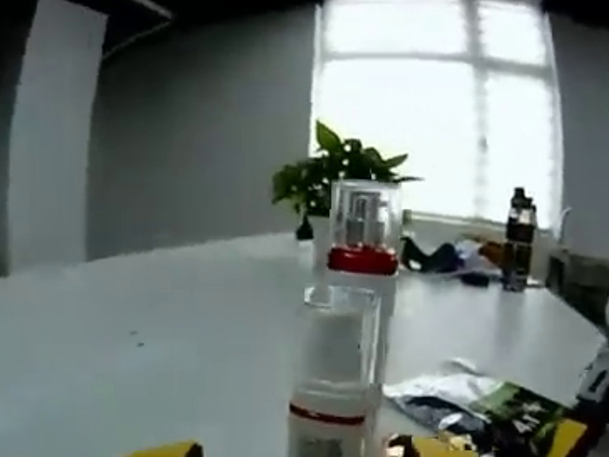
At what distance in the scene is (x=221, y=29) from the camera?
8.748ft

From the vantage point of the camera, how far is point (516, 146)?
2017 mm

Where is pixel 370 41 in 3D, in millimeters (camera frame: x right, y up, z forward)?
(482, 1393, 2323)

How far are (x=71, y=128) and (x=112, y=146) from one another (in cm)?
85.6

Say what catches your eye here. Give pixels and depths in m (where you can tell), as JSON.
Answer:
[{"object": "tall red-banded bottle", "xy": [362, 288]}, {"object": "short pump bottle", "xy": [330, 414], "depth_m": 0.110}, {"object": "potted plant", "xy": [347, 166], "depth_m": 0.899}]

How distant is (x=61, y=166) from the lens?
7.228 ft

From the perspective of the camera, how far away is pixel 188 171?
109.74 inches

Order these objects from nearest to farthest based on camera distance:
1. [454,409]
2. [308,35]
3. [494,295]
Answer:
[454,409], [494,295], [308,35]

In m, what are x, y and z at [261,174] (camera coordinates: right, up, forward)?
(-0.309, 0.396, 2.576)

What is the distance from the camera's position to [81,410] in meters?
0.203

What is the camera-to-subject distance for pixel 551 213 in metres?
1.940

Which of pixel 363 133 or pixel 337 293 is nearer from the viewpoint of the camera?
pixel 337 293

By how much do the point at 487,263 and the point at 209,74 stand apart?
2.619 m

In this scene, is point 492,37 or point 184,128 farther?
point 184,128

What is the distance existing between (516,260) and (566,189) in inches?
64.67

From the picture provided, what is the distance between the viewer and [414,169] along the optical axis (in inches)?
89.80

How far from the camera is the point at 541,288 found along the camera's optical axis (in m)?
0.788

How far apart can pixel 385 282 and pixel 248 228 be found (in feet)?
8.143
